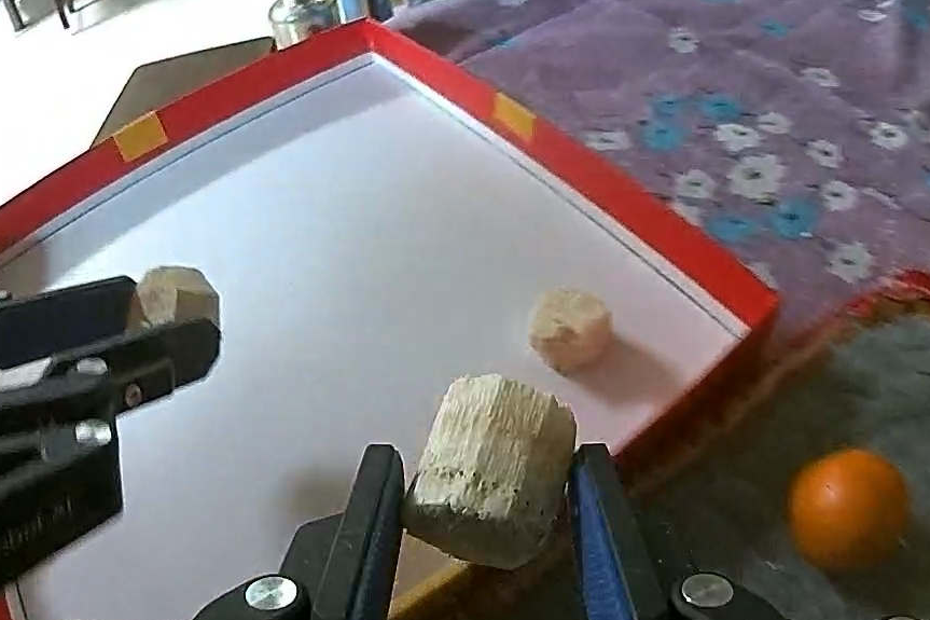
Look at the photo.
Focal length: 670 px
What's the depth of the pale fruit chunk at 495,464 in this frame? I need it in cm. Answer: 11 centimetres
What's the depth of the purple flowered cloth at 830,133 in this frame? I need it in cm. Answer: 28 centimetres
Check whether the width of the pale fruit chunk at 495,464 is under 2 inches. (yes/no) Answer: Yes
